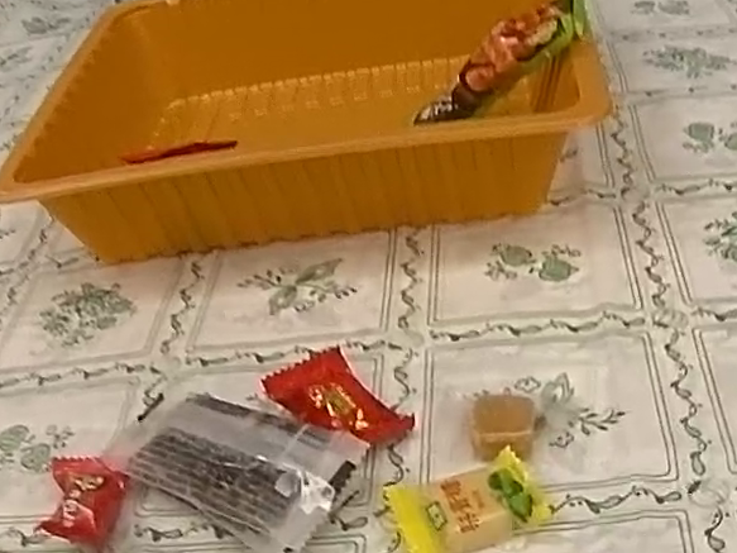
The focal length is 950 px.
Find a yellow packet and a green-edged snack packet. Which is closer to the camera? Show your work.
Yellow packet: at (448, 519), depth ~ 28.4 cm
Green-edged snack packet: at (532, 38), depth ~ 38.9 cm
Compare the depths: 28.4 < 38.9
Closer: yellow packet
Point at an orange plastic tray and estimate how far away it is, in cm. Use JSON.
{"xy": [315, 67], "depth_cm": 52.8}
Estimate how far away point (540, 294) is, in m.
0.37
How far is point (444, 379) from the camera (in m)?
0.35
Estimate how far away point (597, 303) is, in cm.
36.6
